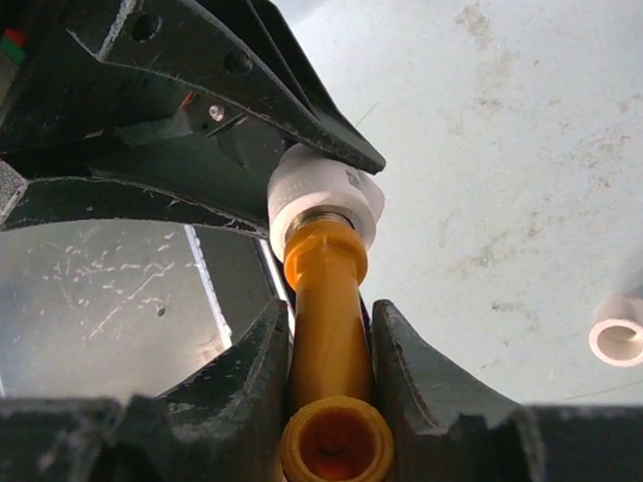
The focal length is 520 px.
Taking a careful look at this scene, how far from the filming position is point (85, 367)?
22.03 inches

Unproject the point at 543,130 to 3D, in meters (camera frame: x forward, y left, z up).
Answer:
(0.359, -0.156, 0.078)

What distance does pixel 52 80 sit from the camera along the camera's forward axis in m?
0.130

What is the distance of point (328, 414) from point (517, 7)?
0.362m

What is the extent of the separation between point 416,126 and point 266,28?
23.0 centimetres

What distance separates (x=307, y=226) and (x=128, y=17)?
0.265ft

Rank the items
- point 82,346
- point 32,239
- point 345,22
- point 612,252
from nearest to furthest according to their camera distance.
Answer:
point 612,252 → point 345,22 → point 82,346 → point 32,239

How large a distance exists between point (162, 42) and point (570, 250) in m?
0.312

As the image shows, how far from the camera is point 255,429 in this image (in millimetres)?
80

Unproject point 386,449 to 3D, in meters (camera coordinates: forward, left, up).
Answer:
(0.098, -0.012, -0.040)

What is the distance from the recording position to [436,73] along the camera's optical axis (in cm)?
39.3

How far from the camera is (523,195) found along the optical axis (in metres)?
0.364

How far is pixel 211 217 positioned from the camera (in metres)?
0.185

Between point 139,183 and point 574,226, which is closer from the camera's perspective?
point 139,183

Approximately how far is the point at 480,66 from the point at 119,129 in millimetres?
290

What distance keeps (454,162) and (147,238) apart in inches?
12.18

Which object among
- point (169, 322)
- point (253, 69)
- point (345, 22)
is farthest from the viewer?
point (169, 322)

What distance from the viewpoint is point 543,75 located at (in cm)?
35.9

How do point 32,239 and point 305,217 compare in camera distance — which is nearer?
point 305,217

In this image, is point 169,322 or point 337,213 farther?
point 169,322

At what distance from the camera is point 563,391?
1.153 ft

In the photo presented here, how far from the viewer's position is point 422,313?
39.7 cm

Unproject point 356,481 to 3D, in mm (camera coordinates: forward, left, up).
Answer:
(97, -7, -46)
